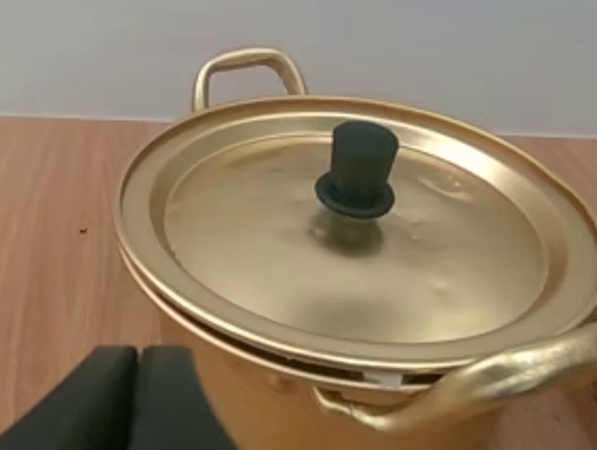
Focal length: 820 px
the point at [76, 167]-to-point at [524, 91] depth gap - 6.6 cm
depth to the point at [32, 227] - 38.6 cm
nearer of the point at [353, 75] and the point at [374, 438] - the point at [374, 438]
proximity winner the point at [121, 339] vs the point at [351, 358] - the point at [351, 358]
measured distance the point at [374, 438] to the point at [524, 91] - 30.6 cm
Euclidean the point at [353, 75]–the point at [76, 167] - 16.9 cm
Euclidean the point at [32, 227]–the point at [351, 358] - 21.7 cm
